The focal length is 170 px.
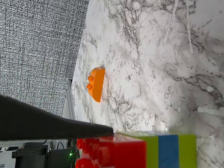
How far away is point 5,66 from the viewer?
64.3cm

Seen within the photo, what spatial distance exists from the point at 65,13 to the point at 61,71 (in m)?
0.211

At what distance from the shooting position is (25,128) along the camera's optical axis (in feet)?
0.276

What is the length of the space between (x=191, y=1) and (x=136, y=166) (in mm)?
141

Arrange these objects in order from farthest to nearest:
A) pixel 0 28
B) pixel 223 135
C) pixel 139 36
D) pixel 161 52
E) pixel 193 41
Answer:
pixel 0 28, pixel 139 36, pixel 161 52, pixel 193 41, pixel 223 135

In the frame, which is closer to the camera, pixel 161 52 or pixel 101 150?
pixel 101 150

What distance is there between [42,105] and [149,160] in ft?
2.432

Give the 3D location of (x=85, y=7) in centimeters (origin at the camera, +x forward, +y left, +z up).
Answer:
(59.4, 8.8, 24.6)

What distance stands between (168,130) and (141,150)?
78mm

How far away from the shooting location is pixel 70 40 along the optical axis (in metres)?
0.642

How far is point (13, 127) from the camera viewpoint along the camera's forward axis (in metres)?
0.082

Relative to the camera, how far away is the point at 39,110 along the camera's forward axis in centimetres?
8.8

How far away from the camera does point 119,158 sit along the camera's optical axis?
9.0 centimetres

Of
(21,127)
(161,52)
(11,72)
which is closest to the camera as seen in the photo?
(21,127)

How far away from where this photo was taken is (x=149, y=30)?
0.209 m

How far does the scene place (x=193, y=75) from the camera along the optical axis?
14.1cm

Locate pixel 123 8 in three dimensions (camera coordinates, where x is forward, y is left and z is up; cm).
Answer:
(28.9, -2.0, 11.9)

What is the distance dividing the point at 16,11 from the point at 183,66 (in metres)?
0.578

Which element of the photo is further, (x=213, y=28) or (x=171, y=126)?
(x=171, y=126)

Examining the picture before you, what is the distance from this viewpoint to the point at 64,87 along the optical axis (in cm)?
74.5

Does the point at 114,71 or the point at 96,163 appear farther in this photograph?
the point at 114,71

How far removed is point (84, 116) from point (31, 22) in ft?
1.167

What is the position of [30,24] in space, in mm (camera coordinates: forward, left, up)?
(587, 267, 182)
